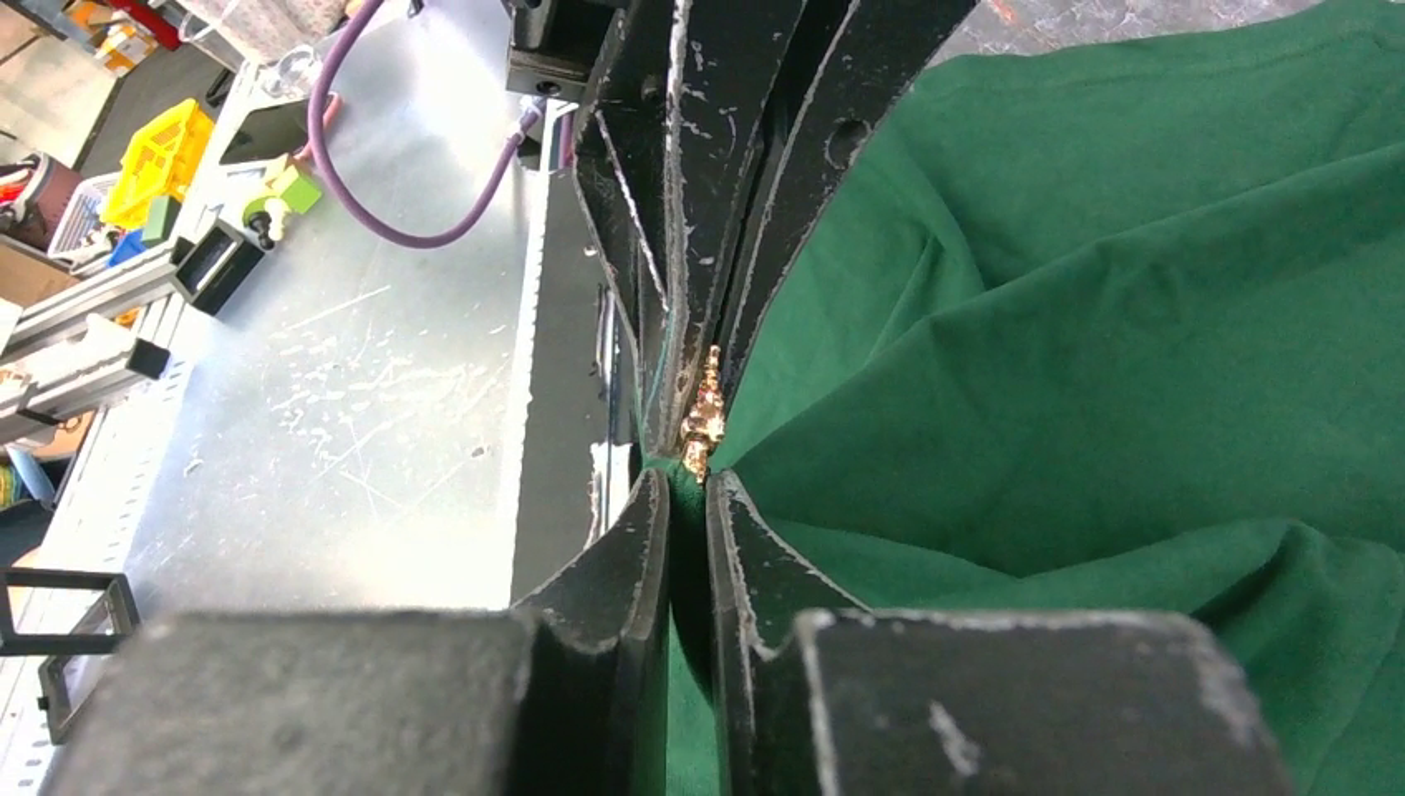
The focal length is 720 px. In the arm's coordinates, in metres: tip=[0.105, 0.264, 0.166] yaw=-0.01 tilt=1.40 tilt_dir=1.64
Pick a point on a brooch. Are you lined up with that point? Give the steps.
Brooch: at (700, 415)
Going straight down, the gripper lands at: (858, 618)
Offset right in the image ≈ 0.002 m
Offset up in the image ≈ 0.015 m
Image right, in the arm's axes = (cos(yaw), sin(yaw)) = (cos(-0.01), sin(-0.01)) = (1.000, -0.010)
Image up, in the arm's axes = (-sin(yaw), cos(yaw)) = (0.010, 1.000)
Move = offset right × image right + offset up × image up = 0.002 × (1.000, -0.010) + 0.015 × (0.010, 1.000) = (0.002, 0.015) m
New position = tip + move = (0.105, 0.264) + (0.002, 0.015) = (0.107, 0.279) m
Distance to move = √(0.002² + 0.015²) = 0.015 m
Lined up (within 0.02 m)? 0.015 < 0.02, so yes
